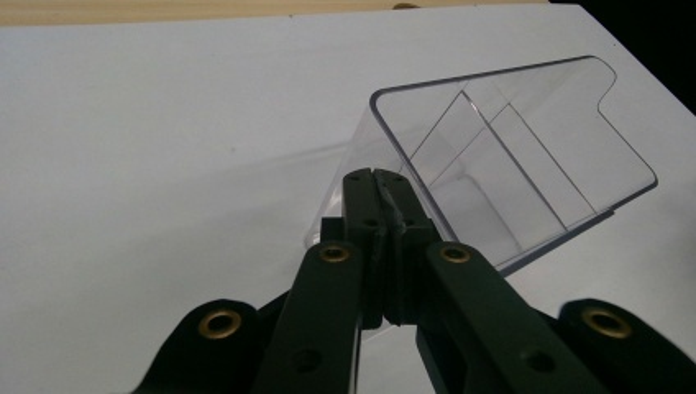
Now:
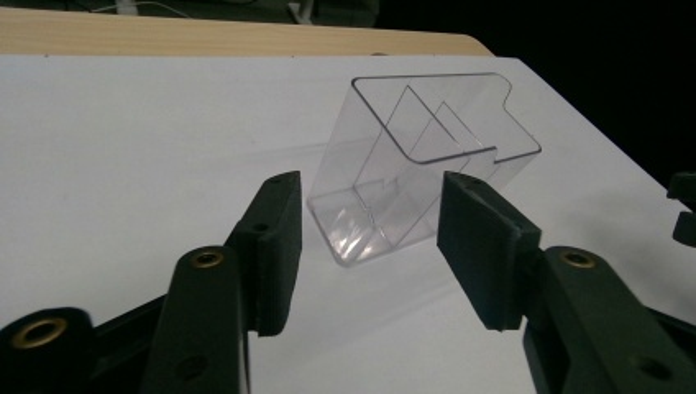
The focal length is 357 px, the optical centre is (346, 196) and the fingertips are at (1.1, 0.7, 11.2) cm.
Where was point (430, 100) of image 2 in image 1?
[490, 105]
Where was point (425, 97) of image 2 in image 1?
[484, 102]
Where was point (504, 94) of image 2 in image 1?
[603, 88]
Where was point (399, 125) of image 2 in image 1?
[434, 148]
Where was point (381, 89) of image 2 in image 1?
[420, 101]
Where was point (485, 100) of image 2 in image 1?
[569, 95]
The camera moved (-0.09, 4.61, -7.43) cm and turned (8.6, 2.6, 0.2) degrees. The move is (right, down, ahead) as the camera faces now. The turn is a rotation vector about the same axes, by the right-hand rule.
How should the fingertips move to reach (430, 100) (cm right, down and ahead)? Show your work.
Match in image 1: (490, 105)
Lens distortion: small
With the camera's turn undone = (490, 105) rotated by (-8.6, -2.6, -0.2) degrees = (468, 161)
Disparity in y = 161 - 100 = 61 px
Pixels from centre = 161 - 196 = -35 px
Depth = (focal length · move down - pixels from centre · move ahead) / disparity = (357 · 4.61 - (-35) · (-7.43)) / 61 = (1645.77 - 260.05) / 61 = 1385.72 / 61 = 22.7 cm
Right of the camera = (x - centre x) · depth / focal length = (430 - 346) · 22.7 / 357 = 5.3 cm
Down from the camera = (y - centre y) · depth / focal length = (100 - 196) · 22.7 / 357 = -6.1 cm
From the fingertips = (right, down, depth) - fingertips = (5.3, -6.1, 22.7) - (1.1, 0.7, 11.2) = (4.2, -6.8, 11.5) cm
Would closing now pinch that exact spot? no
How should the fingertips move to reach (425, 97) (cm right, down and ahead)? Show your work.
Match in image 1: (484, 102)
Lens distortion: small
With the camera's turn undone = (484, 102) rotated by (-8.6, -2.6, -0.2) degrees = (462, 158)
Disparity in y = 158 - 97 = 61 px
Pixels from centre = 158 - 196 = -38 px
Depth = (focal length · move down - pixels from centre · move ahead) / disparity = (357 · 4.61 - (-38) · (-7.43)) / 61 = (1645.77 - 282.34) / 61 = 1363.43 / 61 = 22.4 cm
Right of the camera = (x - centre x) · depth / focal length = (425 - 346) · 22.4 / 357 = 5.0 cm
Down from the camera = (y - centre y) · depth / focal length = (97 - 196) · 22.4 / 357 = -6.2 cm
From the fingertips = (right, down, depth) - fingertips = (5.0, -6.2, 22.4) - (1.1, 0.7, 11.2) = (3.9, -6.9, 11.2) cm
Would closing now pinch that exact spot? no
